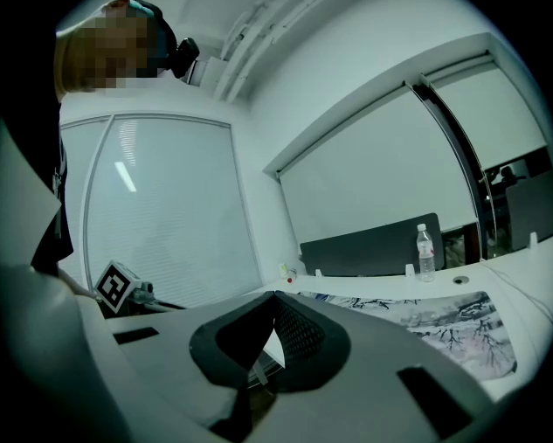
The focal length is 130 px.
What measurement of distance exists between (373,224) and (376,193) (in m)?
0.183

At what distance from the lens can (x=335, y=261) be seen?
72.2cm

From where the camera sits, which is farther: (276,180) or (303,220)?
(276,180)

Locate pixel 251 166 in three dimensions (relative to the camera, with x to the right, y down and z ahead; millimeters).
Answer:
(-239, -521, 1186)

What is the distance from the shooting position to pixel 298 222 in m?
1.160

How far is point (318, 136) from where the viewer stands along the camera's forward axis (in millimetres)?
895

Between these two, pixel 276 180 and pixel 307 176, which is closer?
pixel 307 176

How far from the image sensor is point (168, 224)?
69.8 centimetres

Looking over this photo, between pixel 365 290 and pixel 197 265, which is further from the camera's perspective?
pixel 197 265

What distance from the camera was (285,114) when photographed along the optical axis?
95.2 centimetres

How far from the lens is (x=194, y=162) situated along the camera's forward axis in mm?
902

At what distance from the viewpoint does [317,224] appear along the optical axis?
1.008 metres

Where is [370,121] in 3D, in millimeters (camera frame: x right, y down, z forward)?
(586, -630, 605)

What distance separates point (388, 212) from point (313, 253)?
0.527 m

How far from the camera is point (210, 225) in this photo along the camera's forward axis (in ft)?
2.841

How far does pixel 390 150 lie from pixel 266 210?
0.987m

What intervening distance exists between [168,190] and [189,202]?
0.173 m
